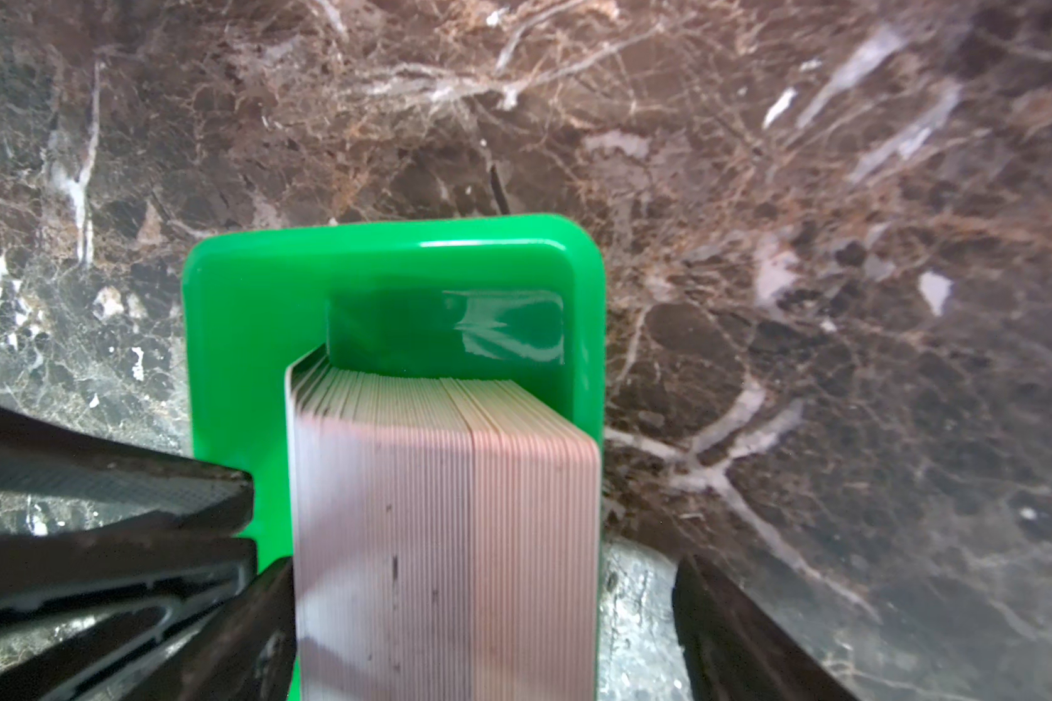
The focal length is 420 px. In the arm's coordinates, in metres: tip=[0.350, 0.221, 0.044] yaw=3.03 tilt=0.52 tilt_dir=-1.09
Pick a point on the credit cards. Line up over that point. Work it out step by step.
Credit cards: at (443, 521)
Where the gripper would land: (483, 580)
Gap right in the image ≈ 0.000 m
Gap up in the image ≈ 0.021 m
Image right, in the arm's axes = (cos(yaw), sin(yaw)) = (cos(3.03), sin(3.03)) = (-0.994, 0.111)
Image up, in the arm's axes = (-sin(yaw), cos(yaw)) = (-0.111, -0.994)
Move = gap right × image right + gap up × image up = 0.000 × (-0.994, 0.111) + 0.021 × (-0.111, -0.994) = (-0.002, -0.021) m
Goal = tip + move = (0.350, 0.221) + (-0.002, -0.021) = (0.348, 0.200) m
Length of the move = √((-0.002)² + (-0.021)²) = 0.021 m
Lined up already (within 0.02 m)? 0.021 ≥ 0.02, so no
